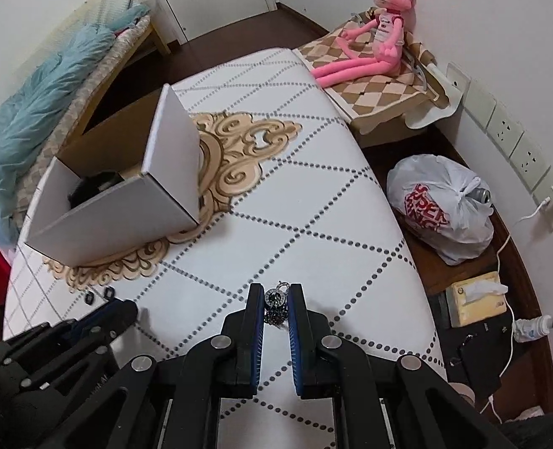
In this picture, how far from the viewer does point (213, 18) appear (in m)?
1.697

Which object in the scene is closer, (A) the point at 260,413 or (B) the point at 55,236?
(A) the point at 260,413

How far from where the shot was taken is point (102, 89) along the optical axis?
834 millimetres

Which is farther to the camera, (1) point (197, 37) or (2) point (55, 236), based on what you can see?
(1) point (197, 37)

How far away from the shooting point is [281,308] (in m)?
0.147

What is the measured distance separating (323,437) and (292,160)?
20.1 cm

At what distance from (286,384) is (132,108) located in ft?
0.876

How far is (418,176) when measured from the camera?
518 mm

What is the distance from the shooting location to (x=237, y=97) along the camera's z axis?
27.9 cm

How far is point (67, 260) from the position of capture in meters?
0.204

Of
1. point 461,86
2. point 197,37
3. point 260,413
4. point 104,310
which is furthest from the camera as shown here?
point 197,37

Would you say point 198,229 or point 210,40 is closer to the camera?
point 198,229

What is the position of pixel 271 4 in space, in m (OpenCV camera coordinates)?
(-0.037, -1.957, 1.687)

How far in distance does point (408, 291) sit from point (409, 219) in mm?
415

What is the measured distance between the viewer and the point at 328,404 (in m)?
0.120

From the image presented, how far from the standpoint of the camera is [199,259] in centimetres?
18.6

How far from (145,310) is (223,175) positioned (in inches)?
5.17

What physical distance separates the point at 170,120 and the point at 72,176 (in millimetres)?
178

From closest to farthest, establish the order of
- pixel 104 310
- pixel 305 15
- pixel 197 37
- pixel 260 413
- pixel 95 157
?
pixel 260 413 < pixel 104 310 < pixel 95 157 < pixel 305 15 < pixel 197 37

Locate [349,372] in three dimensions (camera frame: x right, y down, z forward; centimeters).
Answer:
(2.0, 4.1, 6.1)

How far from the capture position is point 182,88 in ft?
1.102

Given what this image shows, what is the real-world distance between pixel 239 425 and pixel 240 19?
8.456ft

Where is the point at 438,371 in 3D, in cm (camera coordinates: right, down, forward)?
(9.6, 8.6, 11.2)
